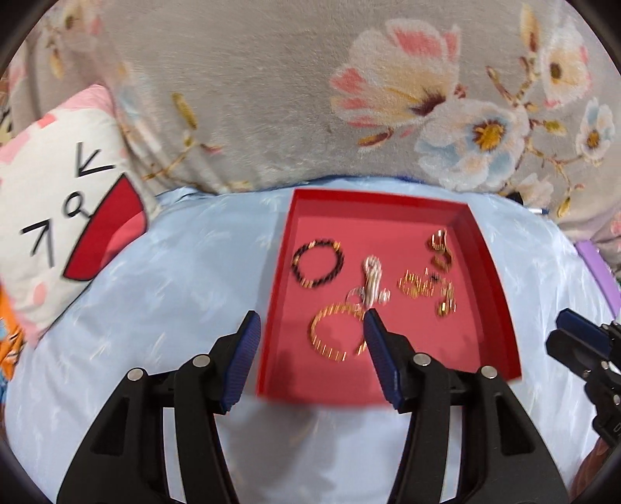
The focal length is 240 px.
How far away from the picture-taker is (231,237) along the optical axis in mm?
311

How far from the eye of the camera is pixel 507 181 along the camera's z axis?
0.344 m

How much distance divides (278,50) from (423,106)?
0.211 m

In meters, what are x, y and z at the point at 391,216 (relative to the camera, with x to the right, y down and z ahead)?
(0.111, -0.049, 0.314)

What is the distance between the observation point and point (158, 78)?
22.7 cm

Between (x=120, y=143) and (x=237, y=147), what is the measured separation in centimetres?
22.7

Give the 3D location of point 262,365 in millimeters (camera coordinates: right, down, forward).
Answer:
(-37, 87, 166)

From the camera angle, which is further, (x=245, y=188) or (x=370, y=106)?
(x=245, y=188)

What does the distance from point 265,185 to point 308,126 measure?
137 mm

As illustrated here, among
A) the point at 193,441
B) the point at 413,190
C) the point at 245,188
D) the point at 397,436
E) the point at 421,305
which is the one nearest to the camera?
the point at 193,441

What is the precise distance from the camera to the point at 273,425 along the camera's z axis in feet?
0.547

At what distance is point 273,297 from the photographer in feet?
0.672

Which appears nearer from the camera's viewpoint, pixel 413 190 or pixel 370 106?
pixel 370 106

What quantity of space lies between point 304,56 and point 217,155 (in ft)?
0.697

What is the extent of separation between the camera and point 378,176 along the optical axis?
0.389 meters

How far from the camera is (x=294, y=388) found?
0.191 metres

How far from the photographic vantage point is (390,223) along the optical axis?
320mm

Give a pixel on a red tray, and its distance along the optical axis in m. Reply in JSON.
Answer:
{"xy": [501, 310], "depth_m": 0.189}

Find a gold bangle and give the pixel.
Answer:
[334,333]
